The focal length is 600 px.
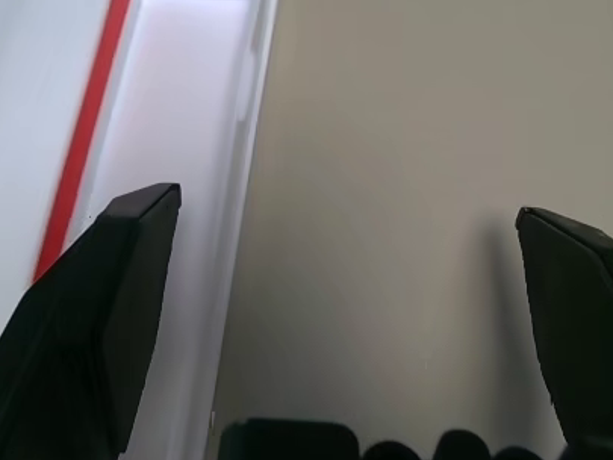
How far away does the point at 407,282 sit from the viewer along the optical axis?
0.441ft

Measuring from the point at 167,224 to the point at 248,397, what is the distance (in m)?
0.042

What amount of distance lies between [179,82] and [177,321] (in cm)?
6.1

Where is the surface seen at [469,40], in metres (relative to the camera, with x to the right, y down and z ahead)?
(0.043, -0.050, 0.155)

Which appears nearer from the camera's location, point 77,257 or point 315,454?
point 315,454

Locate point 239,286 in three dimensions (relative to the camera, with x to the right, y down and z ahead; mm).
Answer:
(-15, 13, 135)

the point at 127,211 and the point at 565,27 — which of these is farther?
the point at 565,27

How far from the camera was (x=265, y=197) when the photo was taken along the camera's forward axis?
14.1cm

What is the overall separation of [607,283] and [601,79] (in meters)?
0.085

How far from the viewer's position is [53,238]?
0.449 ft

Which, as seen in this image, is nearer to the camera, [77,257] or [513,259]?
[77,257]

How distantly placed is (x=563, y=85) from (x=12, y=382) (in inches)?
5.52

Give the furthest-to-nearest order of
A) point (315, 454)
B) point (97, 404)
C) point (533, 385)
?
point (533, 385) → point (97, 404) → point (315, 454)

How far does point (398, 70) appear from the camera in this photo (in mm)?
152

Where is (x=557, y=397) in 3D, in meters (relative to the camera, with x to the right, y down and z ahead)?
(0.043, 0.028, 0.102)

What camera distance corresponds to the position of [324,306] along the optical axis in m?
0.133

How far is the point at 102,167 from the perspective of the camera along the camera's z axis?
145 millimetres

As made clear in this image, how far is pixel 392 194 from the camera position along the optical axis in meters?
0.141

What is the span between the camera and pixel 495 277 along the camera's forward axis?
0.135 metres

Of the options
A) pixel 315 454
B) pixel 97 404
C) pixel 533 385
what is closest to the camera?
pixel 315 454

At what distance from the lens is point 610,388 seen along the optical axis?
87mm

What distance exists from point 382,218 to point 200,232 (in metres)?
0.042

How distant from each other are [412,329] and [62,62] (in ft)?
0.357
